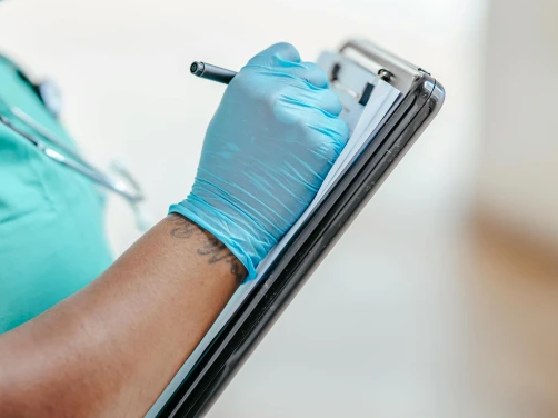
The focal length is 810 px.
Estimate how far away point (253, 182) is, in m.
0.564
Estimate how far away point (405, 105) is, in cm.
51.3
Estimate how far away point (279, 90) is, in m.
0.576
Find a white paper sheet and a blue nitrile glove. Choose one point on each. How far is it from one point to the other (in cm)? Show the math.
White paper sheet: at (332, 177), depth ~ 53.5 cm
Blue nitrile glove: at (265, 152), depth ~ 56.7 cm
Difference across the image ~ 4.5 cm
Depth difference = 56.7 - 53.5 = 3.2 cm
Straight-line distance = sqrt(difference across the image**2 + depth difference**2) = sqrt(4.5**2 + 3.2**2) = 5.5 cm
